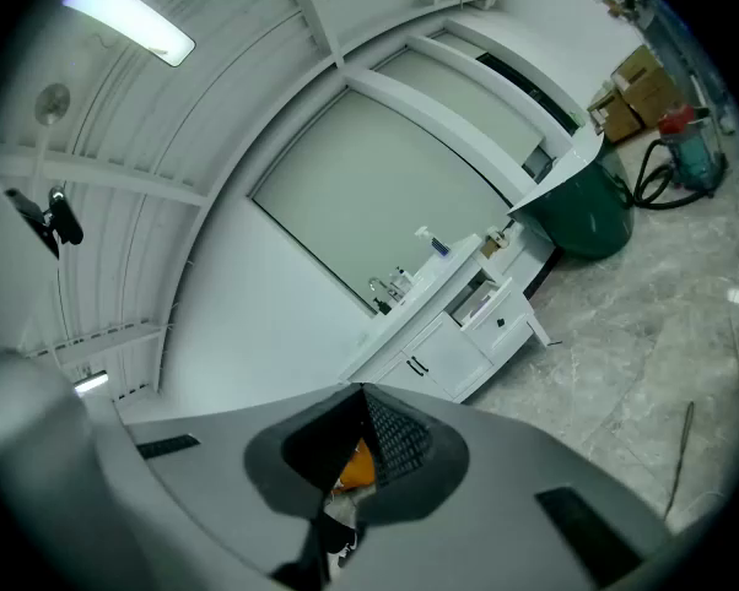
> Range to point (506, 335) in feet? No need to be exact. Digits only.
2
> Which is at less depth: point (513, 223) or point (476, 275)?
point (476, 275)
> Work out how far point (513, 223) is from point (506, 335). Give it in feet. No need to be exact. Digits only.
4
